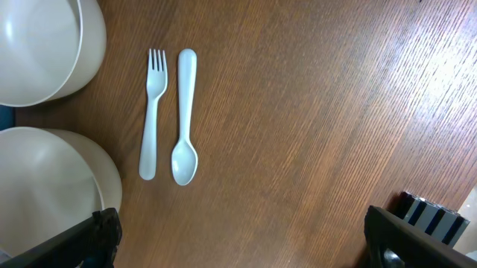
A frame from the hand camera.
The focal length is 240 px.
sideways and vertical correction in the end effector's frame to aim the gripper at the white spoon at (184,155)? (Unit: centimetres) It's 6.4 centimetres left and 7.6 centimetres down in the gripper's frame.
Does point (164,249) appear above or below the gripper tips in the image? In the image, point (164,249) is below the gripper tips.
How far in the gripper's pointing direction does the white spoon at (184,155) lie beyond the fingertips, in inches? 7.3 inches in the pointing direction.
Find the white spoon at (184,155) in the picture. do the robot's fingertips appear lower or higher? The robot's fingertips are lower in the picture.
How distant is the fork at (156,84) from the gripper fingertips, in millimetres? 234 millimetres in a straight line.
